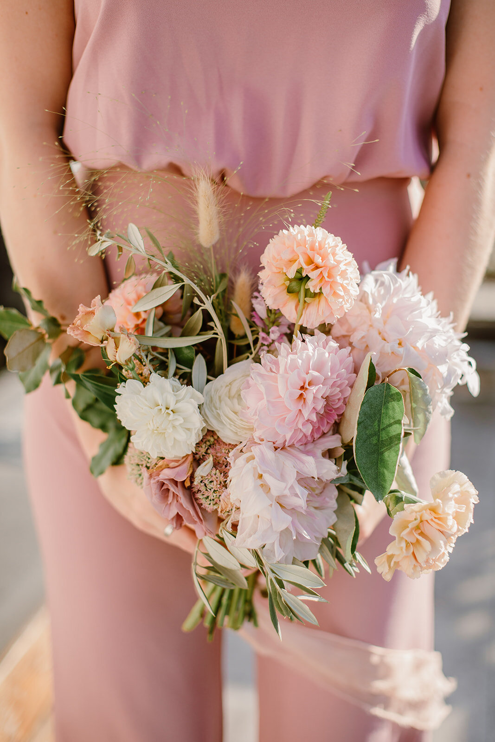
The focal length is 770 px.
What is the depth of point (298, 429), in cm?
56.0
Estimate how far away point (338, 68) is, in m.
0.699
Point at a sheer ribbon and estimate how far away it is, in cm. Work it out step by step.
Position in the image: (361, 671)
Edges: (243, 626), (450, 706)
Apparent size = √((450 - 243)² + (706 - 626)²) = 222 px
Real size ≈ 23.0 cm
Distance from the camera = focal length · real size / apparent size = 770 · 23.0 / 222 = 79.8 cm
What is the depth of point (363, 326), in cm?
60.4
